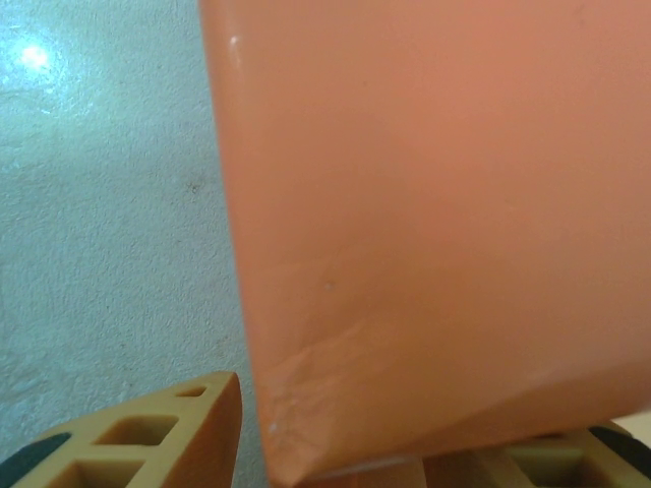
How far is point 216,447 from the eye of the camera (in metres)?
0.076

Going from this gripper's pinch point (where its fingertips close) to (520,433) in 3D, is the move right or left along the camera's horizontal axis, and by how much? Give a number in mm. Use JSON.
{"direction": "right", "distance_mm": 29}

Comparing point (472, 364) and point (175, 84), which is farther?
point (175, 84)

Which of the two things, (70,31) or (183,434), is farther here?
(70,31)

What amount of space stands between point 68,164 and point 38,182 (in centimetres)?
1.0

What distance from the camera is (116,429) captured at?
2.69 inches

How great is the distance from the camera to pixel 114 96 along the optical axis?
4.88 inches

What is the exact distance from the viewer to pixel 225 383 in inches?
3.28

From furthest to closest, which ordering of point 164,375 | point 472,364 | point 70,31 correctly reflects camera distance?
point 70,31 > point 164,375 > point 472,364

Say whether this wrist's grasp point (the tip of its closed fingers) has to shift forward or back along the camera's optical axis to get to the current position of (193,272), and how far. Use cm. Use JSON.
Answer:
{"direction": "forward", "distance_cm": 1.9}

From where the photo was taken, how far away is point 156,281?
113 mm

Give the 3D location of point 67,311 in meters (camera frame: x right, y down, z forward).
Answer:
(-0.072, 0.020, 0.111)

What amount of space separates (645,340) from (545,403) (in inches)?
0.67

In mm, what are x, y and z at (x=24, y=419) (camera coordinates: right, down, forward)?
(-80, 48, 106)

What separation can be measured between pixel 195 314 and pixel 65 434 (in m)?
0.048

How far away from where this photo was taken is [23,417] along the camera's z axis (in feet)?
0.348

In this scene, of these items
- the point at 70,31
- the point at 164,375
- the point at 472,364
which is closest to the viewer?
the point at 472,364

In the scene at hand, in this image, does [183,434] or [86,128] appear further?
[86,128]

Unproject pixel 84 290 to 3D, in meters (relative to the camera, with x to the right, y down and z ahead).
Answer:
(-0.068, 0.014, 0.112)

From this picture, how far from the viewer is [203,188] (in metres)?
0.118

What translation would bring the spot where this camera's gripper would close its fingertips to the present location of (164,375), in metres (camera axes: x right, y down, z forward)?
(-0.044, 0.002, 0.014)

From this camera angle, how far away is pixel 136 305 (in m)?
0.112

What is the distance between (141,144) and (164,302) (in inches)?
1.92

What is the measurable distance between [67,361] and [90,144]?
6.4 centimetres

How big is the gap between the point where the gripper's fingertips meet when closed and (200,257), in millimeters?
50

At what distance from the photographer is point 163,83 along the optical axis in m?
0.125
